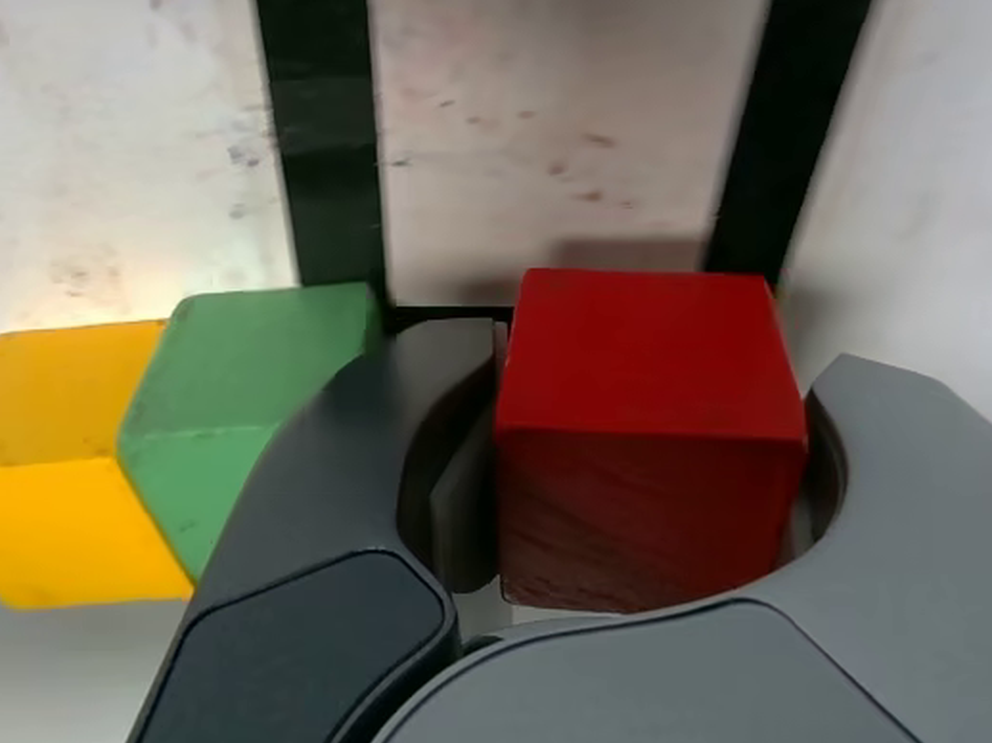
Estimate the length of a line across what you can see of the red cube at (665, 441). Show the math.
True size ≈ 3.8 cm
Edge pixels: (494, 437), (806, 446)
Size in pixels = √((806 - 494)² + (446 - 437)²) = 312 px
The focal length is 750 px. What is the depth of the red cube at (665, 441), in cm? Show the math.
Distance from the camera = focal length · true size / size in pixels = 750 · 3.8 / 312 = 9.1 cm
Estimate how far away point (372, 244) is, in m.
0.141
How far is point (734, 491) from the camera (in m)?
0.095
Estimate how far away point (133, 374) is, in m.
0.140
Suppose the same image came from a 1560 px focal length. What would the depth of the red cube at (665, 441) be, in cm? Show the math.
Distance from the camera = focal length · true size / size in pixels = 1560 · 3.8 / 312 = 19.0 cm
